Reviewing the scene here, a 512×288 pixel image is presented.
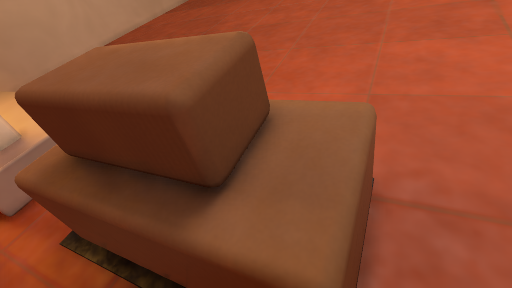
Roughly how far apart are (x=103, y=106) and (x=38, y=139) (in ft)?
2.307

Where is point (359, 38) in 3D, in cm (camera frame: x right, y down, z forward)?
(44.0, -44.8, 109.8)

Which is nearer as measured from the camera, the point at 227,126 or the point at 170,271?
the point at 227,126

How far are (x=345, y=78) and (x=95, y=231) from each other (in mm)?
817

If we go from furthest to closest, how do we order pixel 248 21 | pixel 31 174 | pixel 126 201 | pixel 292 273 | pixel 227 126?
pixel 248 21
pixel 31 174
pixel 126 201
pixel 227 126
pixel 292 273

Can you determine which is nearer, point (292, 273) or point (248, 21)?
point (292, 273)

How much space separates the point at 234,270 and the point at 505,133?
648mm

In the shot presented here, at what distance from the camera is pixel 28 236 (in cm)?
66.8

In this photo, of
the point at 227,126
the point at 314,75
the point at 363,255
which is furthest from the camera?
the point at 314,75

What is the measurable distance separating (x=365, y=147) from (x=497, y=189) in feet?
1.097

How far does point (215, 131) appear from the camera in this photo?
11.31 inches

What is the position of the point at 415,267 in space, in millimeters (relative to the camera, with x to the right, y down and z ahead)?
(250, 193, 405)

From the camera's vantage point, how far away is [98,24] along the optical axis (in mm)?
2200

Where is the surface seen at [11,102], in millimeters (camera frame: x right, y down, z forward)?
(-1098, -186, 1160)

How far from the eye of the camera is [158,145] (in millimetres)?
294

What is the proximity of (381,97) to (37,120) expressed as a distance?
795mm

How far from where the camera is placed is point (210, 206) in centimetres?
30.9

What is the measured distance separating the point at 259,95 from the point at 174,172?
15.7 centimetres

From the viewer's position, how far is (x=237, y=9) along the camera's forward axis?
2075mm

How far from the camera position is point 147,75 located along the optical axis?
0.957ft

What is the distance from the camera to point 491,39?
2.775 feet

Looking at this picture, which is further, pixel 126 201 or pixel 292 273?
pixel 126 201

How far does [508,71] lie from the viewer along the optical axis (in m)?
0.705
